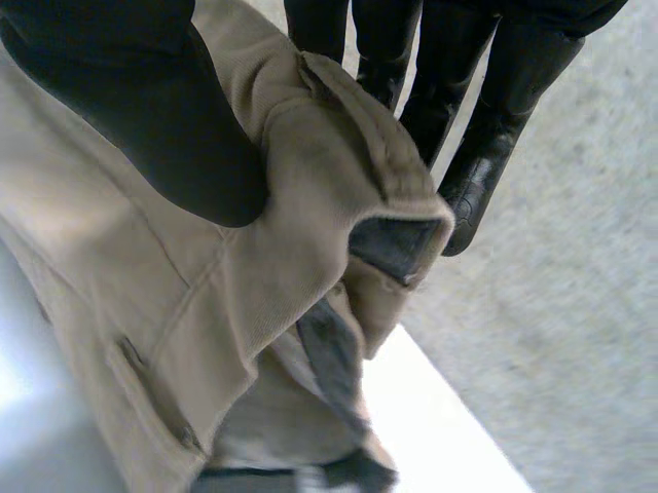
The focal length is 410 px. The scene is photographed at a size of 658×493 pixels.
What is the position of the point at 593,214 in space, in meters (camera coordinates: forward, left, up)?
(0.609, -0.407, 0.044)

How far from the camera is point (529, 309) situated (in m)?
0.652

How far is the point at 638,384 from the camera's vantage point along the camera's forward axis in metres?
0.595

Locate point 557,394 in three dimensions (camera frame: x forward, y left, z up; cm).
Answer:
(64.0, -37.0, -24.2)

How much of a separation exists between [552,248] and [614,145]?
0.173 m

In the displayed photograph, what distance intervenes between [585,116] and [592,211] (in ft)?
0.471

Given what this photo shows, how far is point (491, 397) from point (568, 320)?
0.179 m

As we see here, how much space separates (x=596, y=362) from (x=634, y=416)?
0.090m

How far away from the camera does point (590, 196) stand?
0.609 meters

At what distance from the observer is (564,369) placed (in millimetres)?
634

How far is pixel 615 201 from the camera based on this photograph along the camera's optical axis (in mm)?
597

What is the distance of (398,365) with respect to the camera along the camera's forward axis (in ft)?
2.086

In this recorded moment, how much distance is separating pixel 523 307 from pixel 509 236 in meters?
0.118

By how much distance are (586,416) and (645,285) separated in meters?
0.221

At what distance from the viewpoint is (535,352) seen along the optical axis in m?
0.651

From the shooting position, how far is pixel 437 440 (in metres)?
0.575

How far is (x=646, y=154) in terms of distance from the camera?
0.579 meters

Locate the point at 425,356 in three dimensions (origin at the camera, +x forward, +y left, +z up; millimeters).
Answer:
(718, -177, -202)
